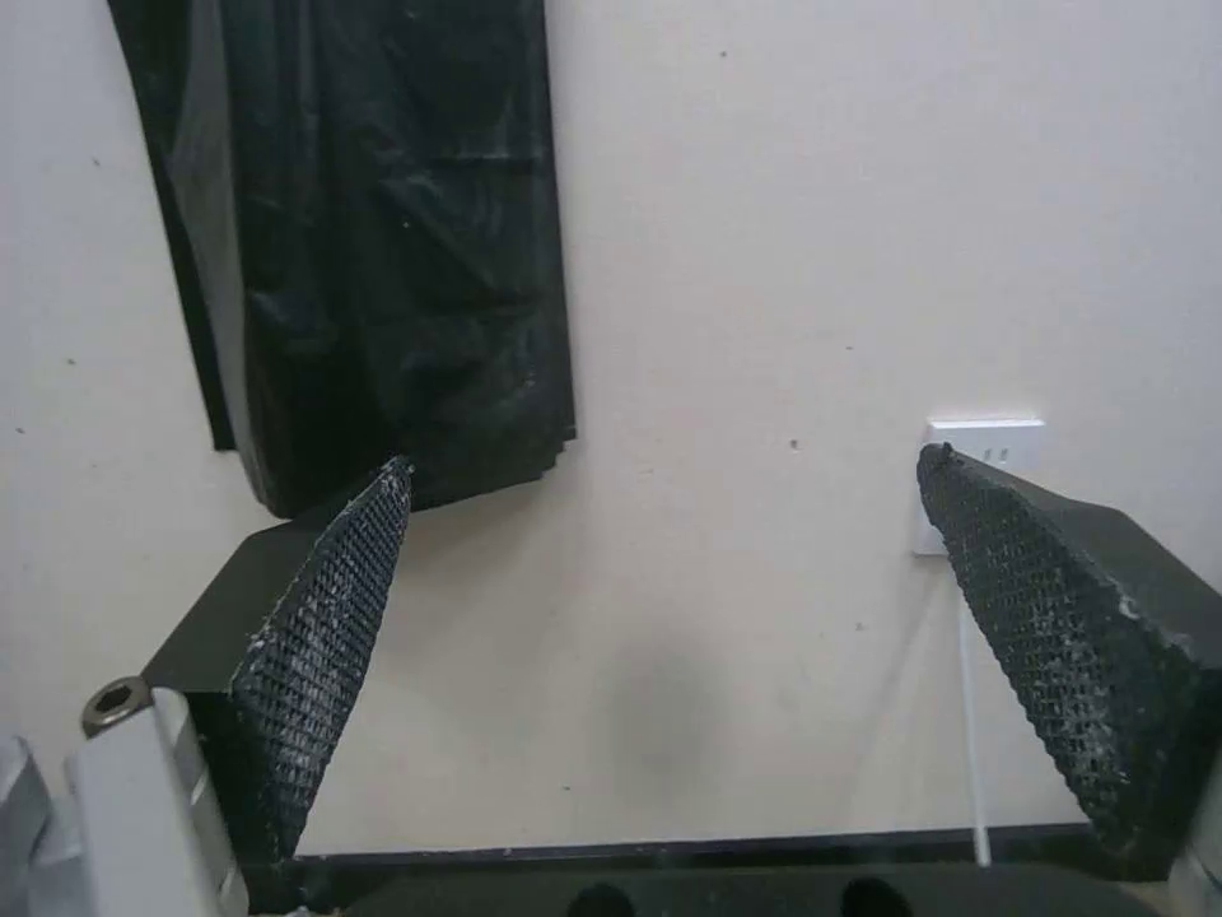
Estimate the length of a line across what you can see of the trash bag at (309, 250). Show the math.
True size ≈ 29.0 cm
Endpoints: (173, 261), (559, 231)
Size in the image = √((559 - 173)² + (261 - 231)²) = 387 px
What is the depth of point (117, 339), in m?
0.48
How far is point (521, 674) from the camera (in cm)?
57.4
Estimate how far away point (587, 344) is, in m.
0.48
